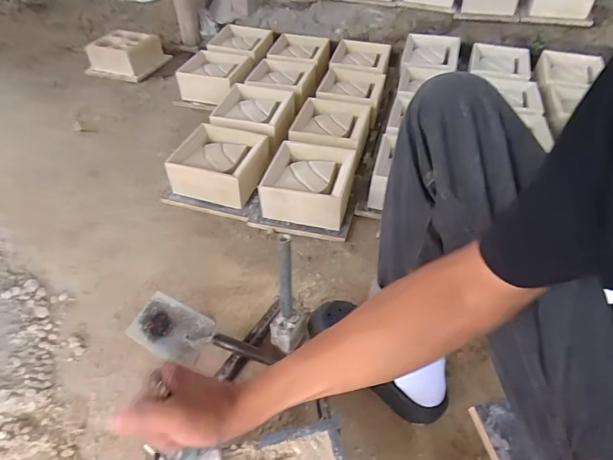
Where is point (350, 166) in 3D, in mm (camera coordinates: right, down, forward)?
(114, -165, 991)

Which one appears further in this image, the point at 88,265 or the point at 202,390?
the point at 88,265

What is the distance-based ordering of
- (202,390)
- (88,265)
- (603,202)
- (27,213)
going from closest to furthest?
1. (603,202)
2. (202,390)
3. (88,265)
4. (27,213)

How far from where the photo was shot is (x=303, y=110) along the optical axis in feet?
3.915

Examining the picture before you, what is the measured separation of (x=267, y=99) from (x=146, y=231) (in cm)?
57.5

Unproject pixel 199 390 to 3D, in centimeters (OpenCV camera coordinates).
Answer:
(-9.4, 14.1, 34.5)

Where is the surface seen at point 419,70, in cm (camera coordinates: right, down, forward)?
(42.8, -60.5, 144.0)

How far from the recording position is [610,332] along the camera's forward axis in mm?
360

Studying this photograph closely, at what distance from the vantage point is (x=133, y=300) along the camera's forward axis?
0.841 m

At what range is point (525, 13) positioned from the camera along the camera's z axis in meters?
1.647

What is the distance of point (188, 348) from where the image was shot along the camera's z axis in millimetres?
724

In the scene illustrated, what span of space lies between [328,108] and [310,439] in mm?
953

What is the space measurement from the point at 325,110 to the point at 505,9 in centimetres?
107.5

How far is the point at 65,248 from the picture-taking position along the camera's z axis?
3.034ft

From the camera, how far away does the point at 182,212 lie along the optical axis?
39.54 inches

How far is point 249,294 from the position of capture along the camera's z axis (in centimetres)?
83.3

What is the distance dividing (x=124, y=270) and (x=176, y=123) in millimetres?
569

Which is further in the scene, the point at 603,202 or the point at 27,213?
the point at 27,213

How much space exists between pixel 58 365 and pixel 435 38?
5.480 ft

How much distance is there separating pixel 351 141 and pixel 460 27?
99.0 cm

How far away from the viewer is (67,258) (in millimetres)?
906

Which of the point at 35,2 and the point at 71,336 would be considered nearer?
the point at 71,336

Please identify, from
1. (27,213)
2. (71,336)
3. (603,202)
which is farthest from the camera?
(27,213)
